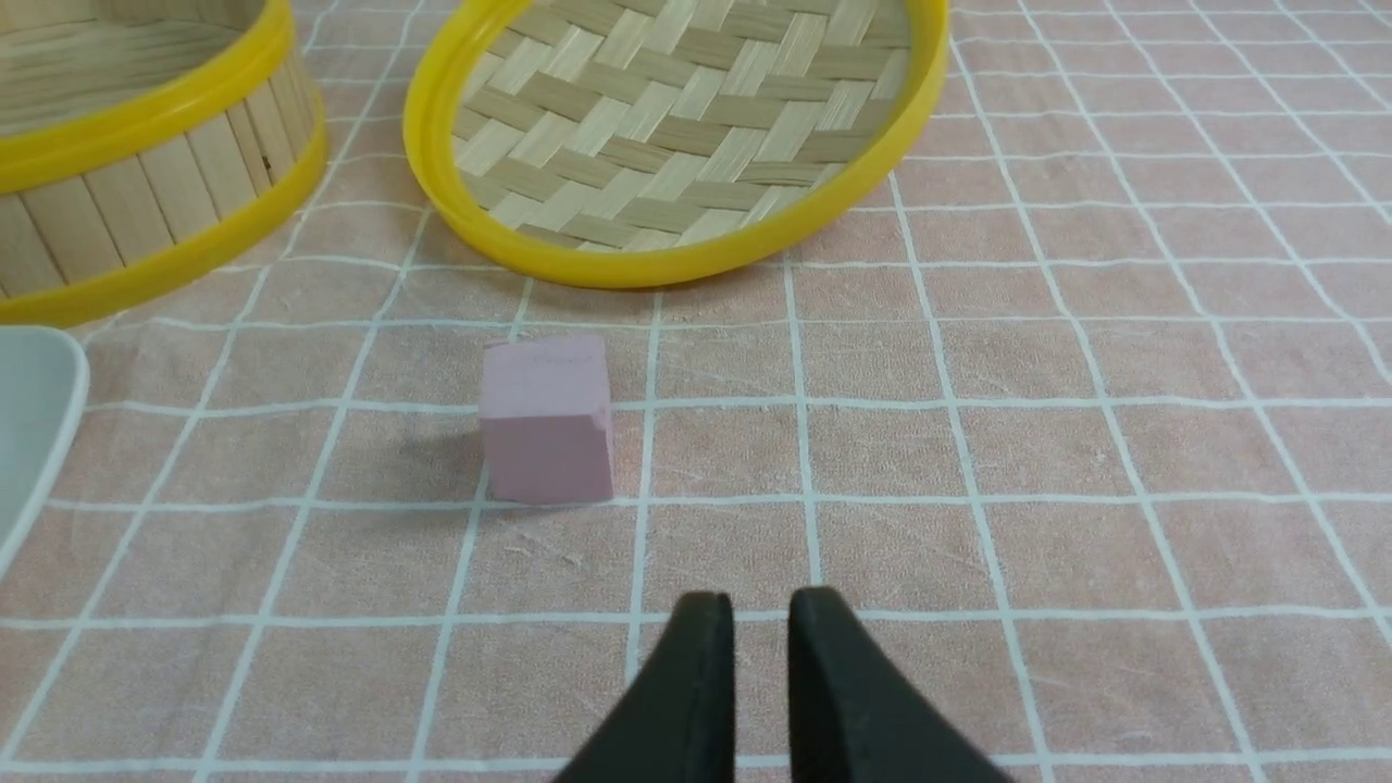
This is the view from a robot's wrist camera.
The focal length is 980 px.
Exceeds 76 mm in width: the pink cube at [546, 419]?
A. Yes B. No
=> B.
